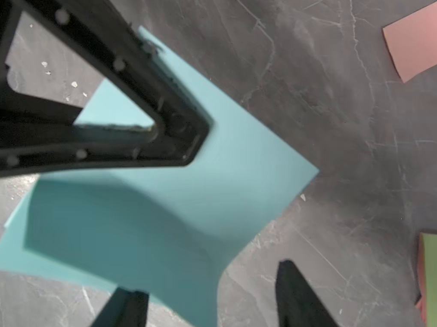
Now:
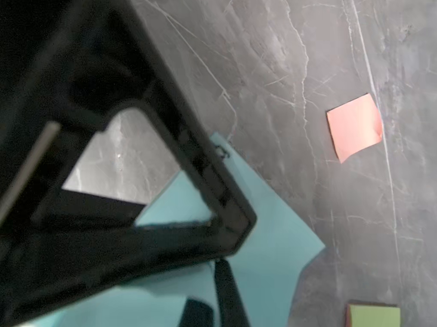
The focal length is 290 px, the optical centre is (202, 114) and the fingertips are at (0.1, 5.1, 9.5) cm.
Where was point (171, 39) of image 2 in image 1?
out of view
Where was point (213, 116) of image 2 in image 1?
[249, 48]
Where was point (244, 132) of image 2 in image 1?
[284, 60]
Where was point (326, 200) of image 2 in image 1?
[387, 125]
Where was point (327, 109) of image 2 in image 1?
[384, 24]
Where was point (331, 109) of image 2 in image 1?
[389, 24]
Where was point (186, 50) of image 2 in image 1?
out of view
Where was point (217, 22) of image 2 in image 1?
out of view
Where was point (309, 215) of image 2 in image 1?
[366, 141]
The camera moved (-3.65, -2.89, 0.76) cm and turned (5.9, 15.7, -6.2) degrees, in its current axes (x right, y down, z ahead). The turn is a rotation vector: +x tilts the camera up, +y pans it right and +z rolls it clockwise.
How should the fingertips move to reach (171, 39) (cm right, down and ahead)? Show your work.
In image 1: out of view, so can't triangulate
Estimated depth ≈ 24.7 cm
Right of the camera ≈ -2.7 cm
Down from the camera ≈ -5.9 cm
From the fingertips = (right, down, depth) − fingertips = (-2.7, -5.9, 24.7) − (0.1, 5.1, 9.5) = (-2.8, -11.0, 15.2) cm
Between the fingers? no
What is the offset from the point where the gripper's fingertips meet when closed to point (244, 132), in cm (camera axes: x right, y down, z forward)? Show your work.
In image 1: (284, 60)
Lens distortion: small
With the camera's turn undone = (284, 60) rotated by (-5.9, -15.7, 6.2) degrees = (205, 97)
Parallax in x = 205 − 244 = -39 px
Pixels from centre = 205 − 202 = 3 px
Depth = (focal length × move right − pixels from centre × move ahead) ÷ parallax = (290 × (-3.65) − 3 × 0.76) ÷ (-39) = (-1058.5 − 2.28) ÷ (-39) = -1060.78 ÷ (-39) = 27.2 cm
Right of the camera = (x − centre x) × depth ÷ focal length = (244 − 202) × 27.2 ÷ 290 = 3.9 cm
Down from the camera = (y − centre y) × depth ÷ focal length = (132 − 114) × 27.2 ÷ 290 = 1.7 cm
From the fingertips = (right, down, depth) − fingertips = (3.9, 1.7, 27.2) − (0.1, 5.1, 9.5) = (3.8, -3.4, 17.7) cm
Between the fingers? no
